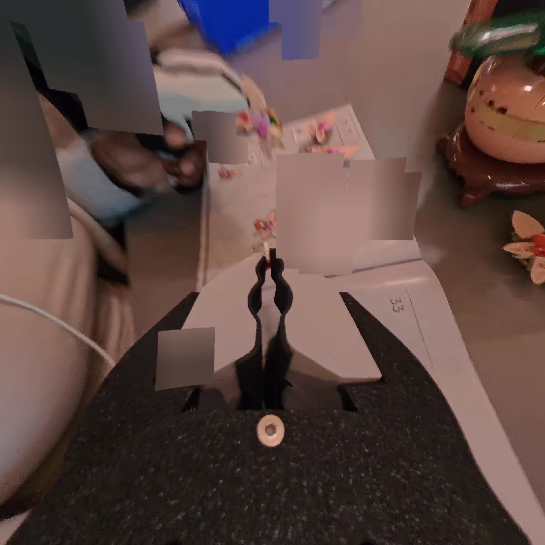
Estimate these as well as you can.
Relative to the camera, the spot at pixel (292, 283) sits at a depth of 0.10 meters.
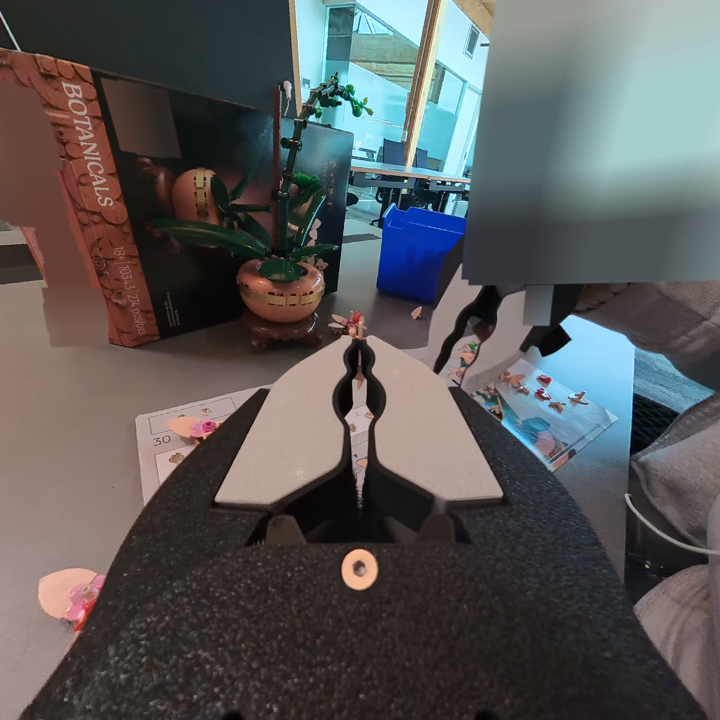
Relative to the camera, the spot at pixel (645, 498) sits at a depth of 0.24 meters.
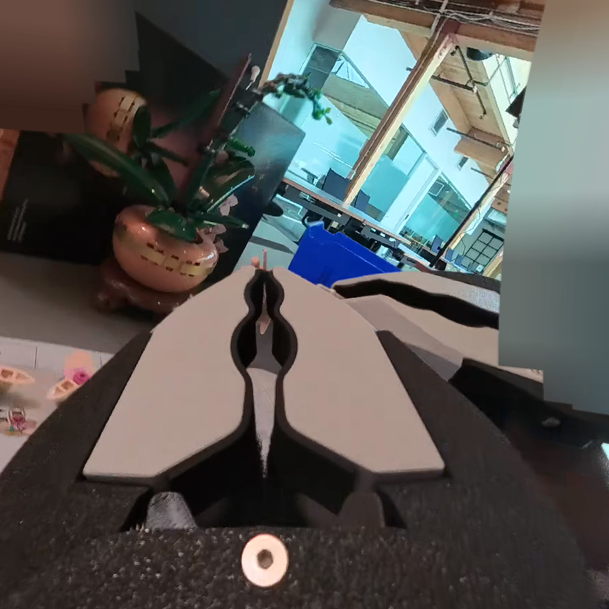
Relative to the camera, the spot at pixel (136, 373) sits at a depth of 0.08 meters.
